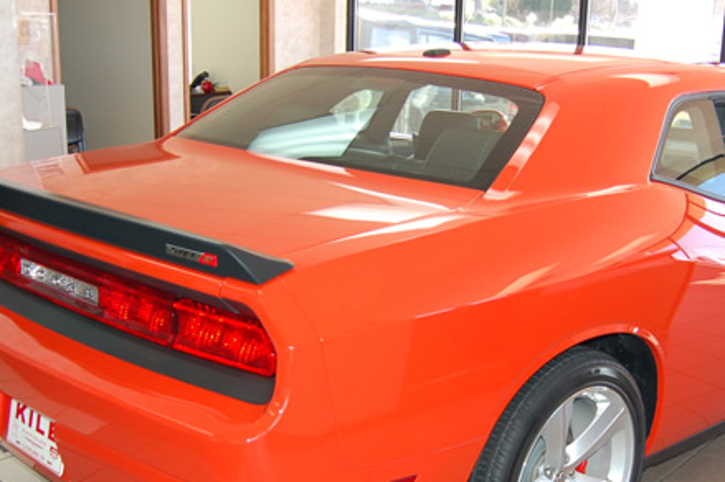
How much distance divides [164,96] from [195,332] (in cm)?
800

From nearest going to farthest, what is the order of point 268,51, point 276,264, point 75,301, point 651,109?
1. point 276,264
2. point 75,301
3. point 651,109
4. point 268,51

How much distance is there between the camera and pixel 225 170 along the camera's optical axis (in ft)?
9.34

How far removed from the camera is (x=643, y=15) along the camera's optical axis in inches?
350

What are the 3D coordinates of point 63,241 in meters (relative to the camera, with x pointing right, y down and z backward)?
(-0.68, 0.01, -2.38)

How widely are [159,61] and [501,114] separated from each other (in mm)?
7422

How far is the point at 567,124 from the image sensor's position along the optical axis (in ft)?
9.07

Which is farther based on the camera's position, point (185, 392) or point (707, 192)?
point (707, 192)

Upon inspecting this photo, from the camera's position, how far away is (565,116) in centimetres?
278

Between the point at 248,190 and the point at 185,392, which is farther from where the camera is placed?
the point at 248,190

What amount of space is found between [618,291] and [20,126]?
269 cm

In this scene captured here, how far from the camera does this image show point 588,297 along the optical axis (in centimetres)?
254

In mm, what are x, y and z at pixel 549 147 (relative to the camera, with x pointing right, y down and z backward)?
(499, -250, -2696)

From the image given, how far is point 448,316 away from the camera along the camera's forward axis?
7.20 ft

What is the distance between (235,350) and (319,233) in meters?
0.33

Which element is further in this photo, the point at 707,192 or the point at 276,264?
the point at 707,192

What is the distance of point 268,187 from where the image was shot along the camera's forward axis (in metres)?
2.65

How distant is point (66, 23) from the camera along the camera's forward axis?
10.4 metres

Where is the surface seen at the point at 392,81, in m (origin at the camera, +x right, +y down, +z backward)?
(0.10, -0.50, -3.21)

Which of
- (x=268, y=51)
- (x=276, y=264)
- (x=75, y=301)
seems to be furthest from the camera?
(x=268, y=51)

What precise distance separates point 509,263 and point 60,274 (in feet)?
3.46

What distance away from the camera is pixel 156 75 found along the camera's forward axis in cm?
988

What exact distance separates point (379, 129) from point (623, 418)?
1.13 meters
